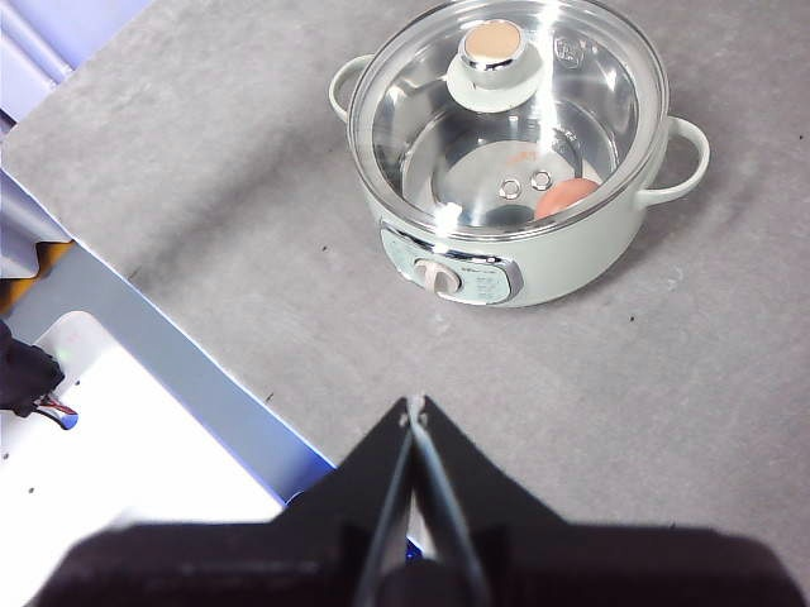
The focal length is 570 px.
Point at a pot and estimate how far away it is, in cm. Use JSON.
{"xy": [510, 127], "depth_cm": 53.9}
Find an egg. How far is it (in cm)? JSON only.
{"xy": [570, 190], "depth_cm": 44.2}
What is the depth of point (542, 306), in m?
0.51
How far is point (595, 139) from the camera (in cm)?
48.9
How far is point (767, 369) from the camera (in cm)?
44.9
